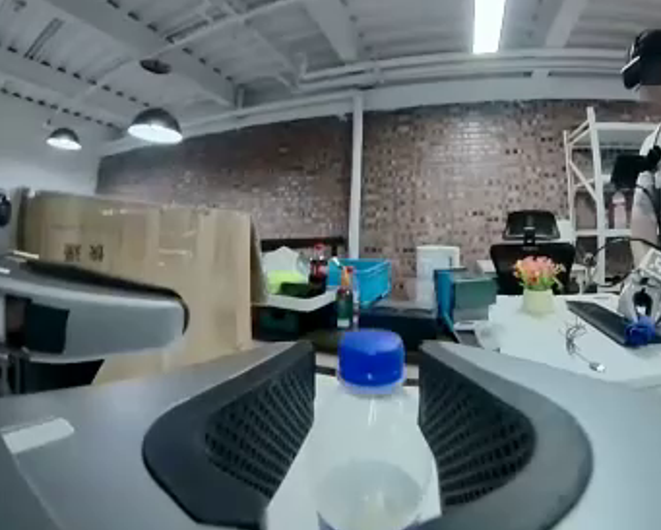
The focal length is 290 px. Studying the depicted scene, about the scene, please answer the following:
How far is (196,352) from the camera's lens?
0.353m

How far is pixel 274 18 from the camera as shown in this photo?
6.782ft

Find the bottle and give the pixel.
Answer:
(371, 499)

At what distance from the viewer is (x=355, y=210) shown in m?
2.864

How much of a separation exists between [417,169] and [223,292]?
2715 mm

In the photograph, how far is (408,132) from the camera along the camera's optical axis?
2.705 metres

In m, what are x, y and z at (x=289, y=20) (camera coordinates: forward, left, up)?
(2.103, 0.438, 2.200)

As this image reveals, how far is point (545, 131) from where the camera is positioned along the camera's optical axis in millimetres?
2174

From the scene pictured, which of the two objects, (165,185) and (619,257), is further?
(165,185)

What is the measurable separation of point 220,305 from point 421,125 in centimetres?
289.0

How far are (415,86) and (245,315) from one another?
9.988 ft

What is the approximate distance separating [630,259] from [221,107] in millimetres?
5258

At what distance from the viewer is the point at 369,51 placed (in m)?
2.541

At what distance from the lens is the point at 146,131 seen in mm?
2315

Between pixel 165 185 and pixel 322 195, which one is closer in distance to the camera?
pixel 322 195

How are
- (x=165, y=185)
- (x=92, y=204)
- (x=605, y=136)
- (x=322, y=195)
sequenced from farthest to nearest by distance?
(x=165, y=185) → (x=322, y=195) → (x=605, y=136) → (x=92, y=204)

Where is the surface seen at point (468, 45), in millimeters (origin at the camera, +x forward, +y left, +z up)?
(2199, -1367, 2159)

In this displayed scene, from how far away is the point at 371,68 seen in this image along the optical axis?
7.716ft
